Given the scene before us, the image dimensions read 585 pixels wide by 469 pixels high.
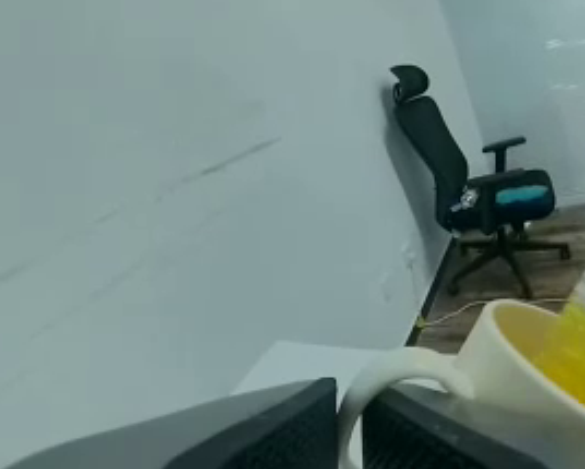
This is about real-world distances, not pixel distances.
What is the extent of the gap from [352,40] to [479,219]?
101.7 centimetres

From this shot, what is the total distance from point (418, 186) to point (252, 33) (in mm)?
1177

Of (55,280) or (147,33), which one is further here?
(147,33)

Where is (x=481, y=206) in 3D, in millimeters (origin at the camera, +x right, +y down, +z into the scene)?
(870, -130, 1369)

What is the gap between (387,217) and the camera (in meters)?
1.377

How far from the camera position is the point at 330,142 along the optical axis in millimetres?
1128

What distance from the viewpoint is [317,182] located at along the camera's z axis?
104.6cm

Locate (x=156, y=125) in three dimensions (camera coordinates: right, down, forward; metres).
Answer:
(-0.292, -0.227, 0.667)

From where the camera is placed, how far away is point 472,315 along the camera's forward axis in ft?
4.696

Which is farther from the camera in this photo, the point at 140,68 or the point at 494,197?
the point at 494,197

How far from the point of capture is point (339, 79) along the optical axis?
121.8 centimetres

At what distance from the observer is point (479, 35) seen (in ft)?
5.540

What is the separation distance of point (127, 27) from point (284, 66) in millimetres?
502

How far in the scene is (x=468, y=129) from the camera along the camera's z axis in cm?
192.5

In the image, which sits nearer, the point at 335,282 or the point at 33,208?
the point at 33,208

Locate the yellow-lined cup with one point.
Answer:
(564, 367)

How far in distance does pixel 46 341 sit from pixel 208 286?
0.334 meters

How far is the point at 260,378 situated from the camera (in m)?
0.497
